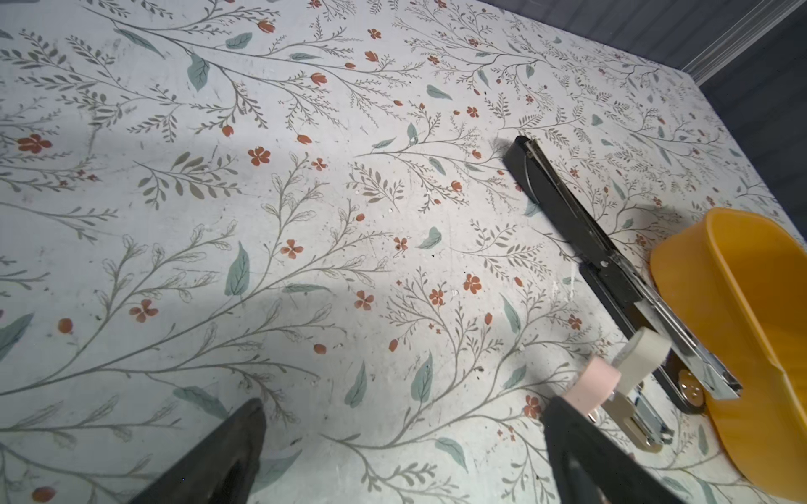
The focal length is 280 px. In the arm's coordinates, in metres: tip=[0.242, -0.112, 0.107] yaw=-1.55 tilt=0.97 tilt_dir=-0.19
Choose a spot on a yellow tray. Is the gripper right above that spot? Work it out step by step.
Yellow tray: pixel (713, 253)
Going straight down, the gripper lands at: (357, 412)
Gap right in the picture ≈ 0.303 m
Gap up in the picture ≈ 0.114 m
Picture right, in the arm's axes = (cos(yaw), sin(yaw)) = (cos(-1.55), sin(-1.55)) = (0.021, -1.000)
Picture up, in the arm's axes = (-sin(yaw), cos(yaw)) = (1.000, 0.021)
Move = gap right × picture right + gap up × picture up = 0.303 × (0.021, -1.000) + 0.114 × (1.000, 0.021) = (0.120, -0.301) m
Goal = tip + move = (0.242, -0.112) + (0.120, -0.301) = (0.362, -0.413) m
Distance to move = √(0.120² + (-0.301)²) = 0.324 m
Lined up (within 0.02 m)? 0.324 ≥ 0.02, so no
